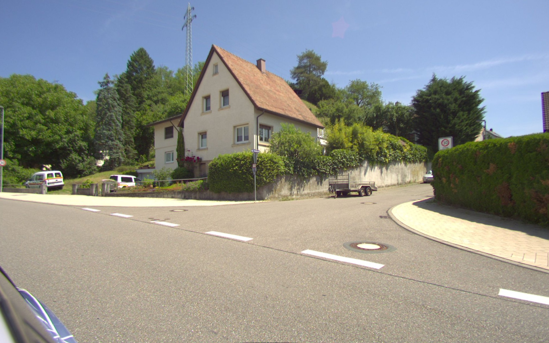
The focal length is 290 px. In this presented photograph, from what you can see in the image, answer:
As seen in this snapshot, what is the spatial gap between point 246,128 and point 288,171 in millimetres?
4466

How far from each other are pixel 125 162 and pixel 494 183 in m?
40.6

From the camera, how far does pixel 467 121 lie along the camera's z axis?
31257mm

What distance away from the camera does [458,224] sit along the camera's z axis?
311 inches

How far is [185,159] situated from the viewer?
933 inches

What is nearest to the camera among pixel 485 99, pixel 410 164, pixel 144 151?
pixel 410 164

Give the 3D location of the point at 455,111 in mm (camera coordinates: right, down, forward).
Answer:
(20474, -6370, 31616)

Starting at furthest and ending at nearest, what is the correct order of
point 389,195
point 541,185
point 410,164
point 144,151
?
1. point 144,151
2. point 410,164
3. point 389,195
4. point 541,185

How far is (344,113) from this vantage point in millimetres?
41972

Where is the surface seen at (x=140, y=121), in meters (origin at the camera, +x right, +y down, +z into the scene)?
(-18.95, -6.97, 41.72)

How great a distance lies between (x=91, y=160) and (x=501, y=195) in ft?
133

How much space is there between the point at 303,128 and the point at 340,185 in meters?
7.50

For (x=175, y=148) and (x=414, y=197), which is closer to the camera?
(x=414, y=197)

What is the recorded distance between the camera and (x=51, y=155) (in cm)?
3692

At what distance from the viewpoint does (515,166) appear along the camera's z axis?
26.3 feet

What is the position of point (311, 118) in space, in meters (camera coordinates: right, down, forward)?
(3.63, -4.49, 25.14)

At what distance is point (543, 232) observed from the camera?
6.54 metres

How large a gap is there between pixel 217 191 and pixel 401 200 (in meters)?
10.3

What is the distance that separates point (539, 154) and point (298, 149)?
40.2 feet

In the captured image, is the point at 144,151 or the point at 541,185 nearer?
the point at 541,185

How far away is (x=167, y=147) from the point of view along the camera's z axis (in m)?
30.6

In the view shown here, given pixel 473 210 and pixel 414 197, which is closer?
pixel 473 210

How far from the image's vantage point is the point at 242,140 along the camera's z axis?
65.6 ft
